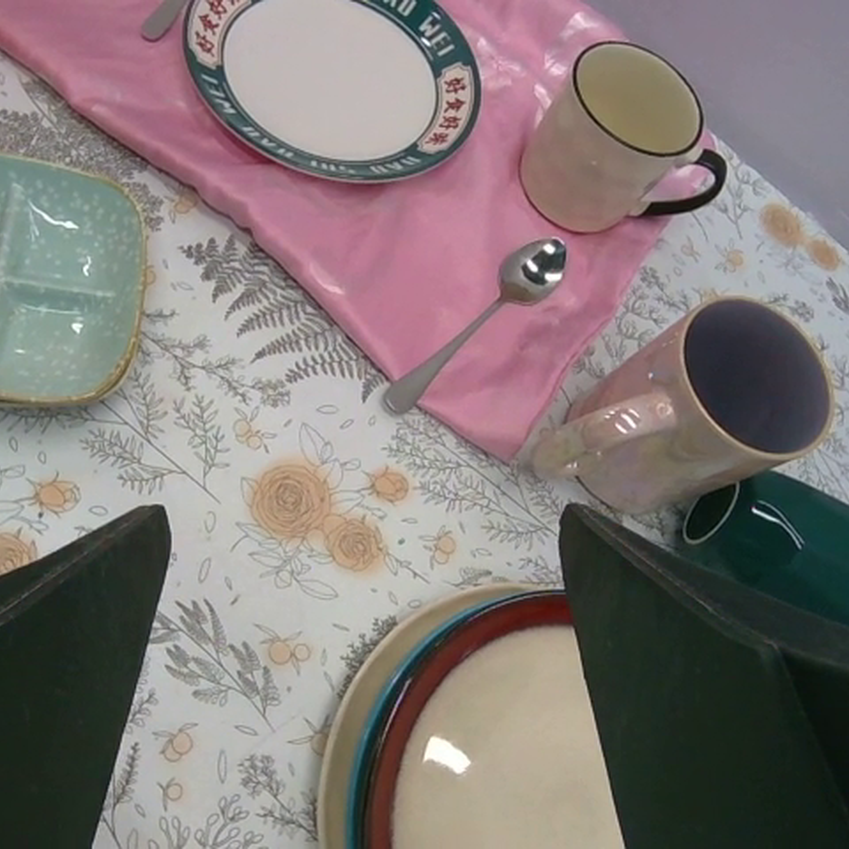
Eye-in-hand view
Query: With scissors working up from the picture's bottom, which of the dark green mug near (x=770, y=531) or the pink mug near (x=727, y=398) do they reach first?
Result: the dark green mug
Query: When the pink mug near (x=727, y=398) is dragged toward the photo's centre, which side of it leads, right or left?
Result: left
